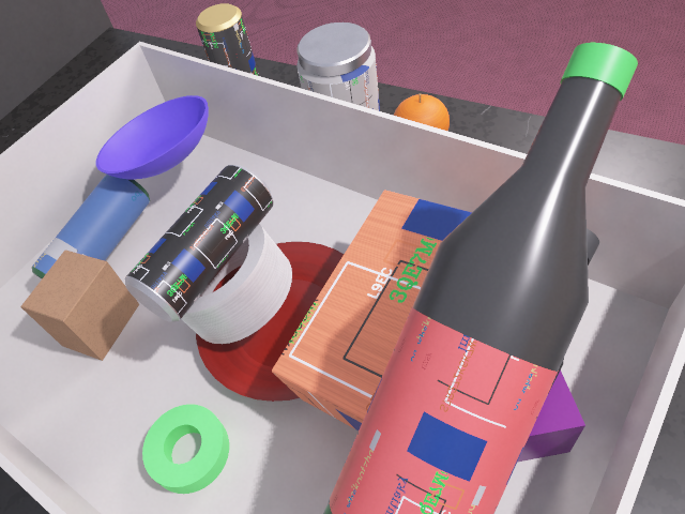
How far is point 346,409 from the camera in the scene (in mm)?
387

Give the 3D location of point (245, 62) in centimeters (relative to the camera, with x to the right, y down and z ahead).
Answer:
(-11.3, -22.7, 66.3)

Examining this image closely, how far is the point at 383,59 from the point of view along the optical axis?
206.1 centimetres

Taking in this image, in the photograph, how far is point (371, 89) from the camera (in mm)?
598

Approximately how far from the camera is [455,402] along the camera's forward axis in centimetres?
26.0

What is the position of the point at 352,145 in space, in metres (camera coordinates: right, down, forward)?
(0.010, -0.111, 0.567)

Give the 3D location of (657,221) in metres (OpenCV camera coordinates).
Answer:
(0.232, -0.026, 0.438)

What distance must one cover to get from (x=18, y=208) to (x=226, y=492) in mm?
374

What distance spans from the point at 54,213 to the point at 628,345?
0.591 m

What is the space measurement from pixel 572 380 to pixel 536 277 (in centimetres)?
25.2

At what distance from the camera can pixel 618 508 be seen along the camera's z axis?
307 mm

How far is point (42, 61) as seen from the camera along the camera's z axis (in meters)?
0.839

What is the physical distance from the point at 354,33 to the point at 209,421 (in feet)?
1.308

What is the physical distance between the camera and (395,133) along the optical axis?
20.50 inches

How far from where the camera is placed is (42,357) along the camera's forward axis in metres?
0.544

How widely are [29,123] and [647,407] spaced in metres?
0.810

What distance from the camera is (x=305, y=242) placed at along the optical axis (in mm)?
567
